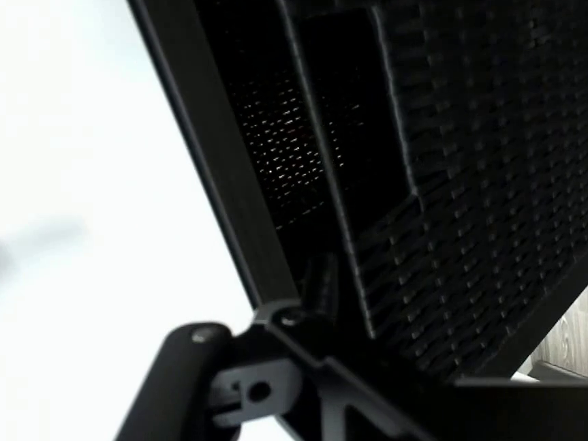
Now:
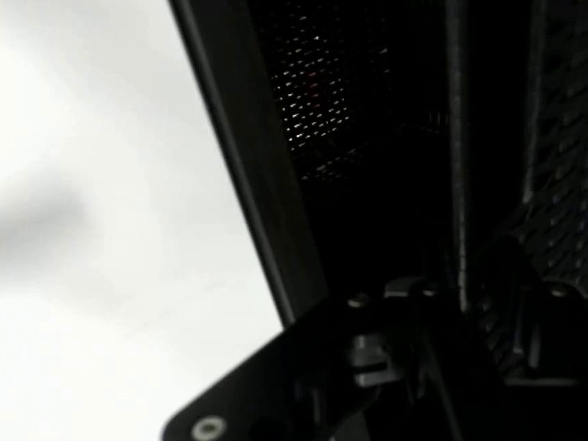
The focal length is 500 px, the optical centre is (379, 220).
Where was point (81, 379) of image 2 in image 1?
[87, 369]
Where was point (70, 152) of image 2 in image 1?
[78, 182]
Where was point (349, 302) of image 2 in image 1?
on the gripper
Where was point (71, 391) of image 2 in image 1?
[79, 379]
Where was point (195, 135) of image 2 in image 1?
[178, 167]
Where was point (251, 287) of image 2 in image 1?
[230, 294]
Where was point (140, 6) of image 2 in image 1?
[131, 69]
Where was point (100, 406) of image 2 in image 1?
[103, 393]
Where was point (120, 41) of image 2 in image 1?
[116, 96]
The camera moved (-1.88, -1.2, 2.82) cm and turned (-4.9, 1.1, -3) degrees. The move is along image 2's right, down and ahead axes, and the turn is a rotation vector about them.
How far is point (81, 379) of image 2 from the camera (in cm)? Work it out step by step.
Same point in image 1: (87, 369)
Lens distortion: small
With the camera's turn undone = (87, 369) rotated by (4.9, -1.1, 3) degrees = (74, 309)
Disparity in y = 309 - 379 = -70 px
Pixels from centre = 309 - 220 = 89 px
Depth = (focal length · move down - pixels from centre · move ahead) / disparity = (500 · (-1.2) - 89 · 2.82) / (-70) = (-600 - 250.98) / (-70) = -850.98 / (-70) = 12.2 cm
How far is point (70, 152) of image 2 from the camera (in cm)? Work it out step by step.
Same point in image 1: (78, 182)
Lens distortion: small
With the camera's turn undone = (78, 182) rotated by (4.9, -1.1, 3) degrees = (65, 121)
Disparity in y = 121 - 152 = -31 px
Pixels from centre = 121 - 220 = -99 px
Depth = (focal length · move down - pixels from centre · move ahead) / disparity = (500 · (-1.2) - (-99) · 2.82) / (-31) = (-600 - (-279.18)) / (-31) = -320.82 / (-31) = 10.3 cm
